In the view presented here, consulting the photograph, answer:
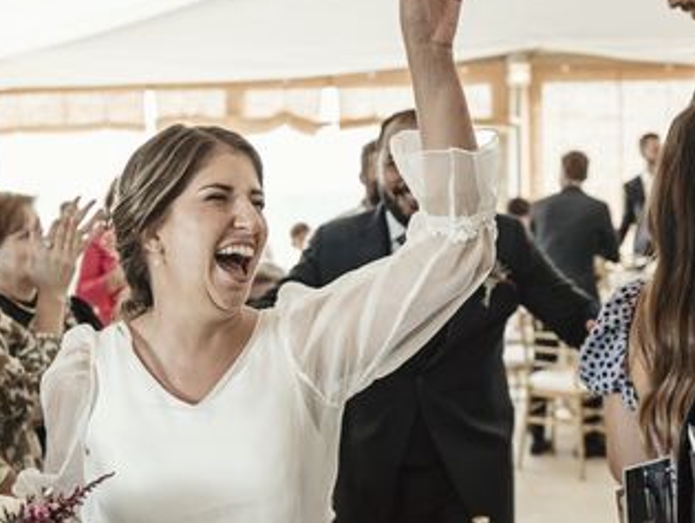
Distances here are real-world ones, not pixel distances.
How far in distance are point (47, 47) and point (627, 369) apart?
8192 mm

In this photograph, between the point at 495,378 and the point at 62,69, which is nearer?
the point at 495,378

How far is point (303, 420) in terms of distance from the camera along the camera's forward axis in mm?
1586

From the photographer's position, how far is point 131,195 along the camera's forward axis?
1.70 metres

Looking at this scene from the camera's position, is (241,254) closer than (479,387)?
Yes

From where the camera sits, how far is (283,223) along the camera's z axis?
10.4 metres

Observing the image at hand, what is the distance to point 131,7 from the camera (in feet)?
28.3

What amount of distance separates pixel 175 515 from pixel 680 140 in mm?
934

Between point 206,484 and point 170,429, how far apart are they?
9cm

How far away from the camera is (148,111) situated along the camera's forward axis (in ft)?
32.5

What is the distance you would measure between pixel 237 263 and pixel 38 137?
895 cm

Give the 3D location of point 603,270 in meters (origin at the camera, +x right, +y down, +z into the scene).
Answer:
(1.64, 0.06, 7.33)

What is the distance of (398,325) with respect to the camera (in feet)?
5.12

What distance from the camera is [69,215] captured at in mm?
2756

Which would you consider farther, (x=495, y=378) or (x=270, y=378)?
(x=495, y=378)

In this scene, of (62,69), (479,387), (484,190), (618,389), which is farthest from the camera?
(62,69)

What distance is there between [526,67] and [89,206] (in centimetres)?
711

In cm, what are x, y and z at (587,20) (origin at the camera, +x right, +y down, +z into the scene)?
(189, -190, 901)

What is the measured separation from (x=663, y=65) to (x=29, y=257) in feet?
23.4

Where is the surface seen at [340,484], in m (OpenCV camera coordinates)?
(-0.02, 0.57, 2.93)

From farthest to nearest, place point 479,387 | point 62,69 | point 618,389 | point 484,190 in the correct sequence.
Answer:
point 62,69, point 479,387, point 618,389, point 484,190

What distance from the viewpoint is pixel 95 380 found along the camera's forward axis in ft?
5.53

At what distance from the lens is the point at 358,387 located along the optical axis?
163 centimetres
